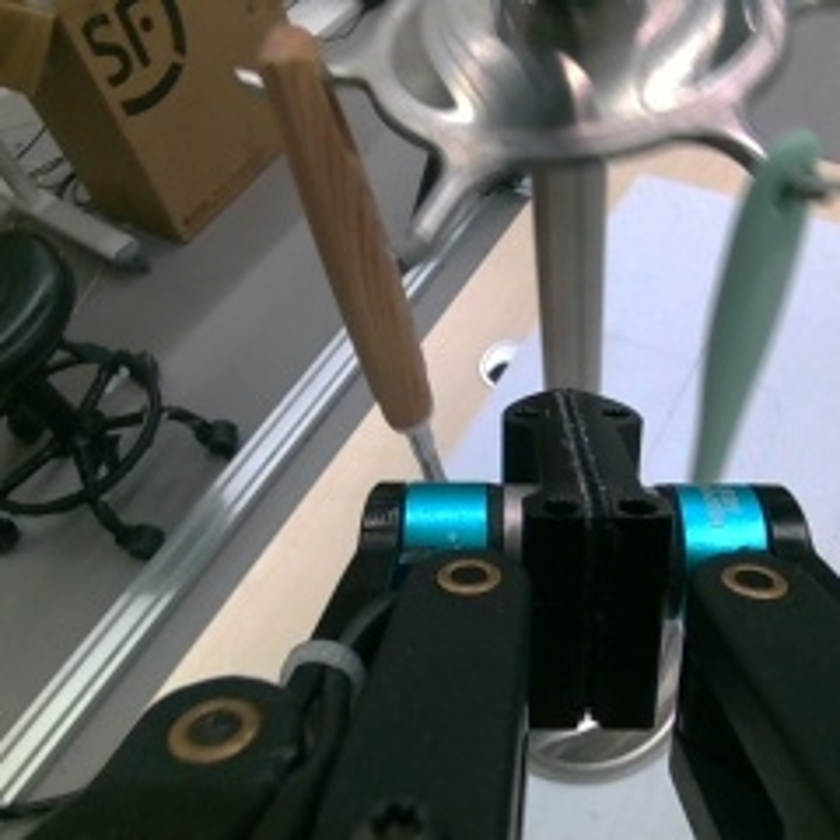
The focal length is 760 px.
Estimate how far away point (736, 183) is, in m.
0.716
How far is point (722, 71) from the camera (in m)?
0.135
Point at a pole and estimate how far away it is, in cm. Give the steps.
Pixel: (565, 278)
Edge pixels: (540, 276), (603, 276)
Apparent span = 603 - 540 = 63 px
Real span ≈ 1.8 cm
Depth = focal length * real span / apparent span = 760 * 1.8 / 63 = 21.7 cm
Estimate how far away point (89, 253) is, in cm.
171.5
